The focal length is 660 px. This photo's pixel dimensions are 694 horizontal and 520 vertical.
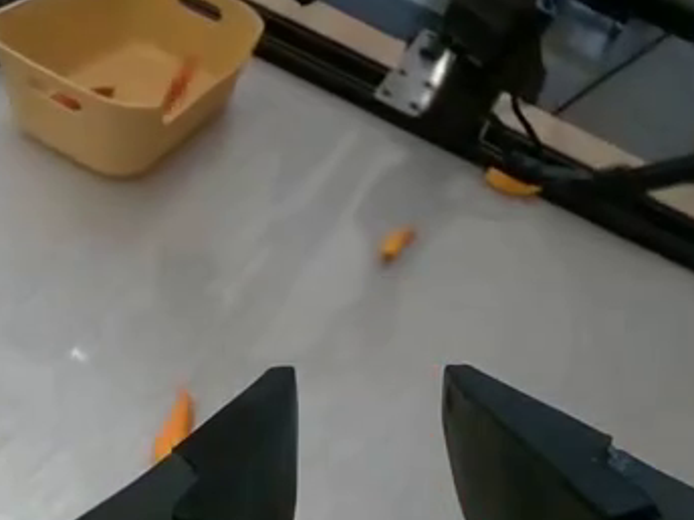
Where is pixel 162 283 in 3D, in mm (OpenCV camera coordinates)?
(-127, 16, 442)

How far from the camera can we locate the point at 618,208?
677mm

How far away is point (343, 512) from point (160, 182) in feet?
0.946

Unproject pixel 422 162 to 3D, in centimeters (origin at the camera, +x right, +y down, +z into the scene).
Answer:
(7.2, -9.4, 64.2)

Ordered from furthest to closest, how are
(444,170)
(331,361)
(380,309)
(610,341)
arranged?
1. (444,170)
2. (610,341)
3. (380,309)
4. (331,361)

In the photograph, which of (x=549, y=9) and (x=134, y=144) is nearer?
(x=134, y=144)

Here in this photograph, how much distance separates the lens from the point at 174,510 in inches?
2.33

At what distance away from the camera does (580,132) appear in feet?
2.590

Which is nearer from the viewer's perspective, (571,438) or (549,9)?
(571,438)

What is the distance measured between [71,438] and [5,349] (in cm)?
7.1

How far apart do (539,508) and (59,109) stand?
461 mm

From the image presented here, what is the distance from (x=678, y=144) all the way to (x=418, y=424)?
311.1cm

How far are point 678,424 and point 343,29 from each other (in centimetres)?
53.9

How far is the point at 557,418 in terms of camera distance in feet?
0.275

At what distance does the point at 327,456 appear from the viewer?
1.283 feet

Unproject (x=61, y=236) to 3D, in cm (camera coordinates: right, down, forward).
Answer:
(-19.8, -1.6, 44.1)

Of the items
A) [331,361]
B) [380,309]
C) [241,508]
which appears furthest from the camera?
[380,309]

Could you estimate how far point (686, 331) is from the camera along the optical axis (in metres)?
0.590

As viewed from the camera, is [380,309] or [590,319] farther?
[590,319]

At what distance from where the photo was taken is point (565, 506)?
0.065 meters

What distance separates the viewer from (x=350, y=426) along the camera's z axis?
41.1 centimetres

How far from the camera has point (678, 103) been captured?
3.348 meters

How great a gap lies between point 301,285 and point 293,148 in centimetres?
16.4
